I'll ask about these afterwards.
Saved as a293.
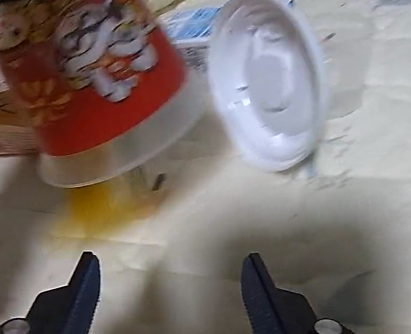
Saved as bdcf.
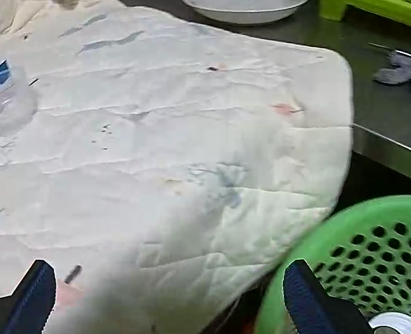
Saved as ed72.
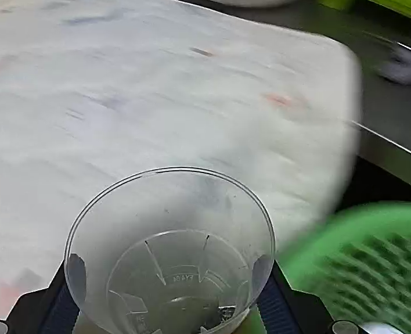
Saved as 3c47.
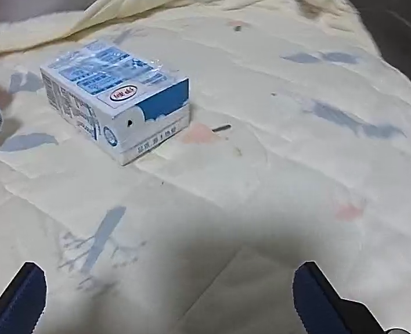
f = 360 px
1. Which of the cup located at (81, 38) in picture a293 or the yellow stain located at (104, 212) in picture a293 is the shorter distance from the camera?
the cup
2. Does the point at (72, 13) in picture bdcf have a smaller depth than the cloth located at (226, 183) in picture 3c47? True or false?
false
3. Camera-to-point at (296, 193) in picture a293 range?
approximately 18.1 cm
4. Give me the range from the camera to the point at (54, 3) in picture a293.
approximately 10.4 cm
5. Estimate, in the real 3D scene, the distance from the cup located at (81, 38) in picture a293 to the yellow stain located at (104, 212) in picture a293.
approximately 12.7 cm
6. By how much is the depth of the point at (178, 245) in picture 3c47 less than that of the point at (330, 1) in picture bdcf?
25.3 cm
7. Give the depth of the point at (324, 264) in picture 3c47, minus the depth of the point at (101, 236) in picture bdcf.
-3.7 cm
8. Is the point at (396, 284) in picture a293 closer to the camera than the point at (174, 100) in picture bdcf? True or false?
true
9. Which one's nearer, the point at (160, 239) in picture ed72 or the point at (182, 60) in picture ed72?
the point at (160, 239) in picture ed72
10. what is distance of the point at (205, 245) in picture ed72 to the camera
approximately 14.3 cm
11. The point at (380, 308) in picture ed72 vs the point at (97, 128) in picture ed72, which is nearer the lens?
the point at (97, 128) in picture ed72
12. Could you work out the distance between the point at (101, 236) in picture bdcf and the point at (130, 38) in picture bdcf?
approximately 29.6 cm
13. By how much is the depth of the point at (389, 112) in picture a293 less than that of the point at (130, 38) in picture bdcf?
23.5 cm
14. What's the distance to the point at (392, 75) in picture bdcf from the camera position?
approximately 33.7 cm
